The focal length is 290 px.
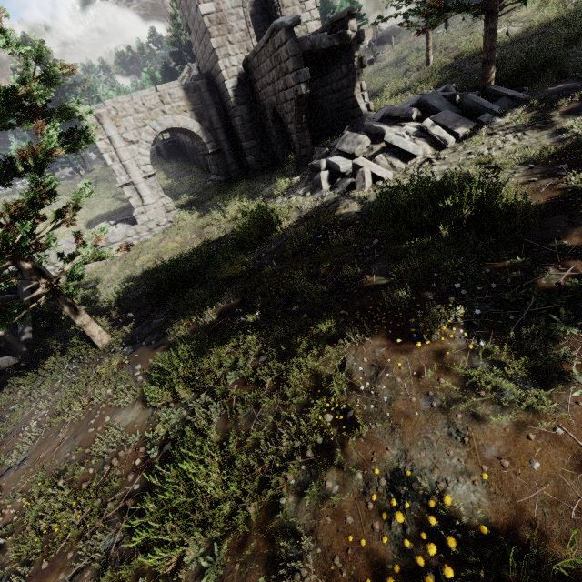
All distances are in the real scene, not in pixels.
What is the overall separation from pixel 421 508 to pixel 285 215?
8.04 meters

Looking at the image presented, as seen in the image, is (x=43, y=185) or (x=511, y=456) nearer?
(x=511, y=456)

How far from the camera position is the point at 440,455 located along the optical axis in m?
2.46

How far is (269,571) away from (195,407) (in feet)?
7.59

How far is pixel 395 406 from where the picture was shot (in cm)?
292

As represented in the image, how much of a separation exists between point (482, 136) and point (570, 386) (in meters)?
7.03

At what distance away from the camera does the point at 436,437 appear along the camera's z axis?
2.57m

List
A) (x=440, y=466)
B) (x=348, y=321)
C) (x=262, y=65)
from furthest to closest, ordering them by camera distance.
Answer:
(x=262, y=65), (x=348, y=321), (x=440, y=466)

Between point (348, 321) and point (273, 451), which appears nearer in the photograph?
point (273, 451)

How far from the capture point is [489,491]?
2.22 meters

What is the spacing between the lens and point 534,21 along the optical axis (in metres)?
13.6

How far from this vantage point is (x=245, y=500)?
2867 millimetres

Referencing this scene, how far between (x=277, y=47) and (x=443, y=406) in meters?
13.3

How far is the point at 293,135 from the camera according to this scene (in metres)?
13.1

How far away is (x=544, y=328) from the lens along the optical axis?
9.70 ft

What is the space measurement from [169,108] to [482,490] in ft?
65.9

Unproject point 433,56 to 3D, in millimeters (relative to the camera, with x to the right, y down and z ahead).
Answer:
(8536, -14044, 17453)

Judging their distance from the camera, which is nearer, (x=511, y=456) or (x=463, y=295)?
(x=511, y=456)

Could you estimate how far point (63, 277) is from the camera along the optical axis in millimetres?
15734

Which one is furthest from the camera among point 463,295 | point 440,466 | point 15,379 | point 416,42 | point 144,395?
point 416,42

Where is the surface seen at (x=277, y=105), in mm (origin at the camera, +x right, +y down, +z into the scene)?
(-596, -8403, 13148)

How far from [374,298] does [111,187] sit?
33.0 metres

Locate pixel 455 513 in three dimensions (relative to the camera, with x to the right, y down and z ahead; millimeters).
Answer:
(1239, 1679, 2197)
